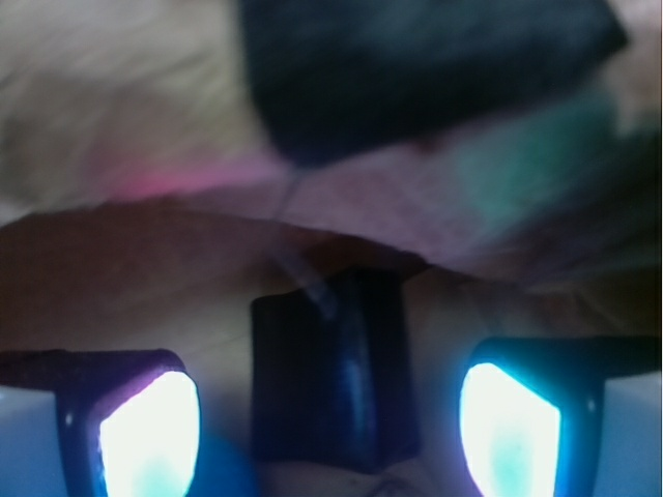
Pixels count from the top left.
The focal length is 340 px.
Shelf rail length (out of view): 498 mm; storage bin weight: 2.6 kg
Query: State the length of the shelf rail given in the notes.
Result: The shelf rail is 498 mm long.
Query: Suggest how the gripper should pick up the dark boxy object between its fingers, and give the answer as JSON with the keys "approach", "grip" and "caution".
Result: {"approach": "centre the object between the two fingers and move in slowly", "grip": "close evenly on its left and right sides with light force", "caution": "check for the thin strand that seems to run near its top before lifting"}
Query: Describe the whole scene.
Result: The view is dim and blurry, with two brightly glowing gripper fingertips at the lower left and right. A dark, boxy object sits between them on a brownish surface. Behind it are a pale, rumpled-looking area with pink and green tints and another large dark shape at the top.
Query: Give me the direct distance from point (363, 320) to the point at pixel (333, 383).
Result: It's about 1.7 cm.
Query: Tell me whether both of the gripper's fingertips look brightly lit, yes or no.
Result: Yes, both are glowing.
